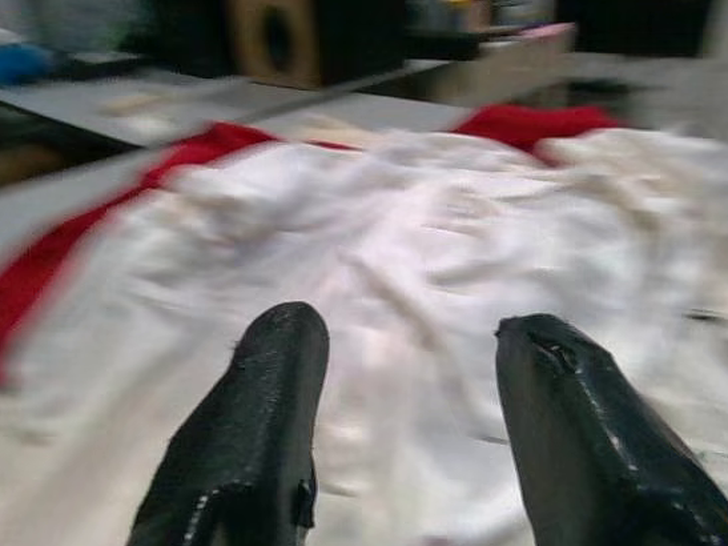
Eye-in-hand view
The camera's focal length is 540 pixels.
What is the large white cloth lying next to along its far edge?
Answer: The white cloth lies next to some red fabric along its far edge.
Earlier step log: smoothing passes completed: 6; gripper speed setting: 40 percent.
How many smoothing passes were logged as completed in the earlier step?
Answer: 6 passes
If I'm looking through this camera, how far away is the white shirt @ [389, 235], in m? Just the number.
Answer: 0.270
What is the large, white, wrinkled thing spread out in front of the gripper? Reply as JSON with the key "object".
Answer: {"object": "cloth"}
Who is nearer to the camera, point [479, 396] or point [662, 433]?
Answer: point [662, 433]
How far apart are point [431, 376] and point [113, 298] in real space, point to point, in m? Just the number.
Answer: 0.148
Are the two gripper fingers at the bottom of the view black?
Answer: Yes, both are black.
